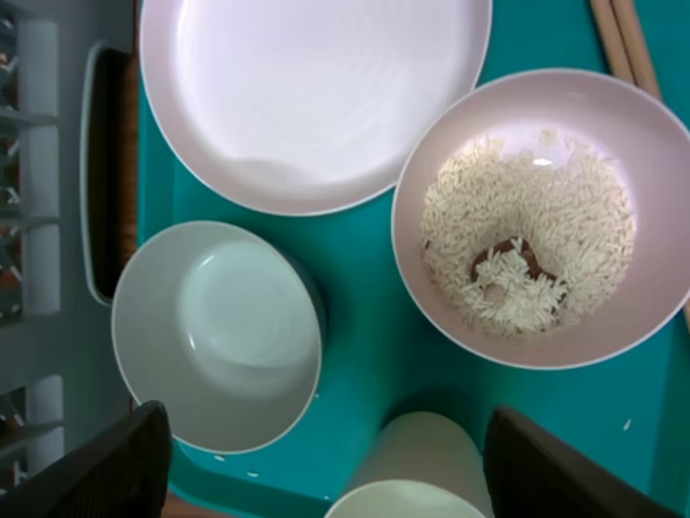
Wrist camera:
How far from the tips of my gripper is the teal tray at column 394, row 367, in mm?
I'd put it at 170 mm.
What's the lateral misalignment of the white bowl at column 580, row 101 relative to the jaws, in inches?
About 4.2 in right, I think.
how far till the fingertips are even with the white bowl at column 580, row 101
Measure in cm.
Around 13.3 cm to go.
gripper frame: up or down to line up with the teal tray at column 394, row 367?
Go down.
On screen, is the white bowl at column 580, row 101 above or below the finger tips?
In the picture, the white bowl at column 580, row 101 is above the finger tips.
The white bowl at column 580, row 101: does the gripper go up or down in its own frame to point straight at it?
Go up.
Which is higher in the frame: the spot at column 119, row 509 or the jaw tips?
The jaw tips are higher in the frame.
